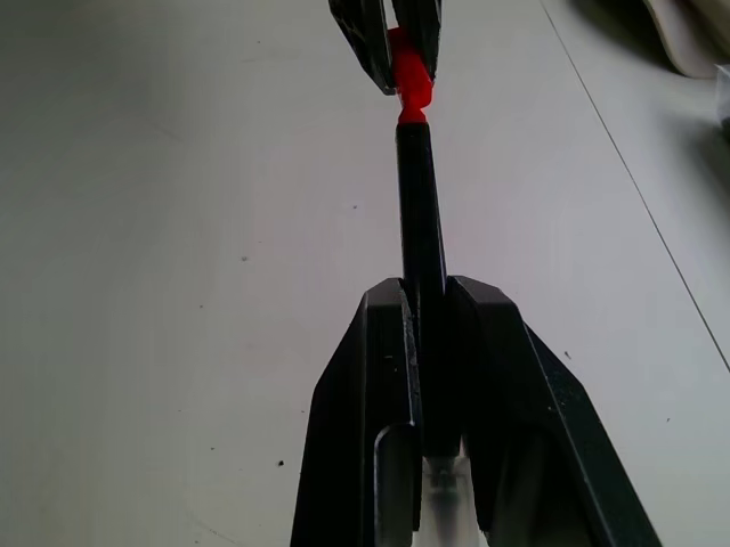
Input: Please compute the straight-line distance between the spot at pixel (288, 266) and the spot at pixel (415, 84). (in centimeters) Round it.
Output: 10 centimeters
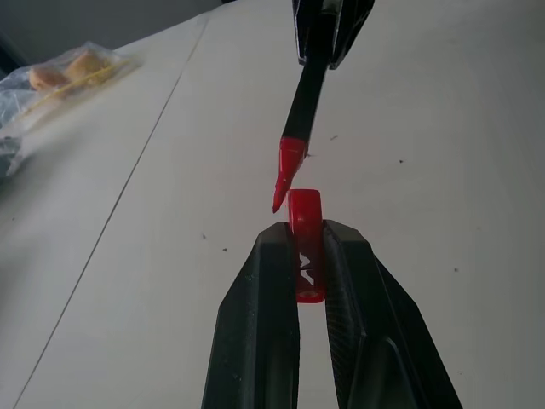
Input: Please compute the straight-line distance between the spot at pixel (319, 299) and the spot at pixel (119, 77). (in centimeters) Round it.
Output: 52 centimeters
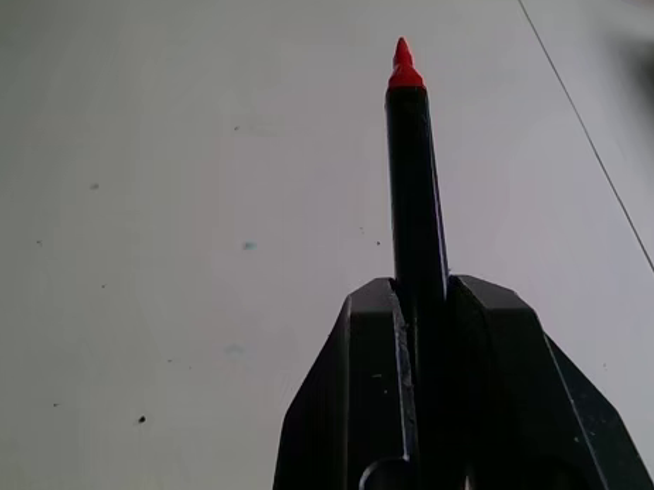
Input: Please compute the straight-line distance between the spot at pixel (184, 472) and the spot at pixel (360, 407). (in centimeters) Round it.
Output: 12 centimeters
